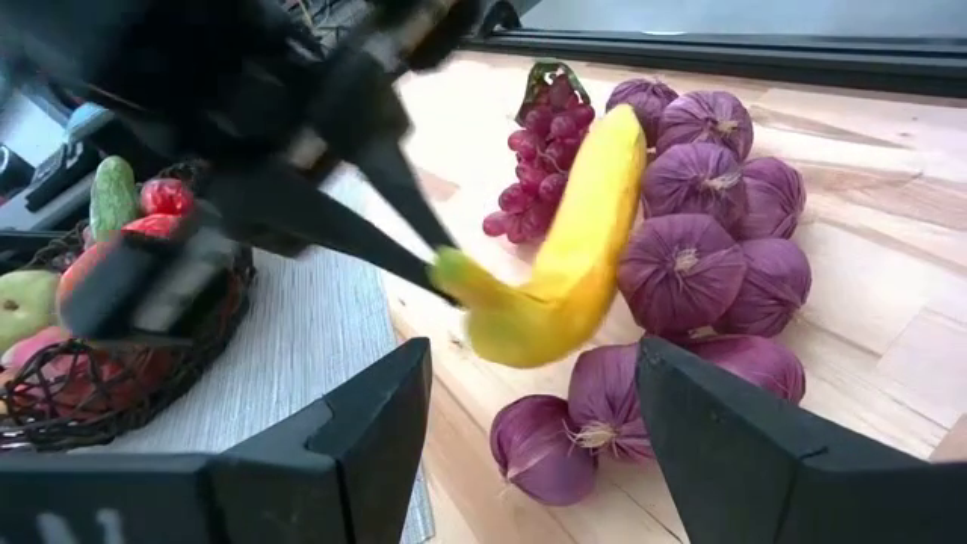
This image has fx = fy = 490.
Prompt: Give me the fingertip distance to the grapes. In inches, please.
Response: 10

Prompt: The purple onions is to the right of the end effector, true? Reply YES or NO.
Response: YES

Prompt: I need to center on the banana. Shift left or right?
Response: right

